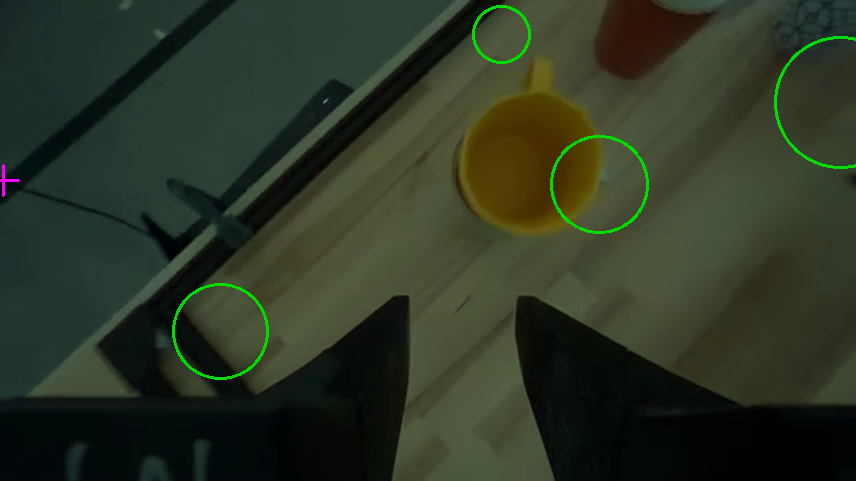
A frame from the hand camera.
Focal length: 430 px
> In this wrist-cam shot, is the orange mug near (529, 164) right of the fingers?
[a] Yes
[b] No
a
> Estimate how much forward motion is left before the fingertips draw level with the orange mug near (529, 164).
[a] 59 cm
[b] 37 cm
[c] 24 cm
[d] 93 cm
c
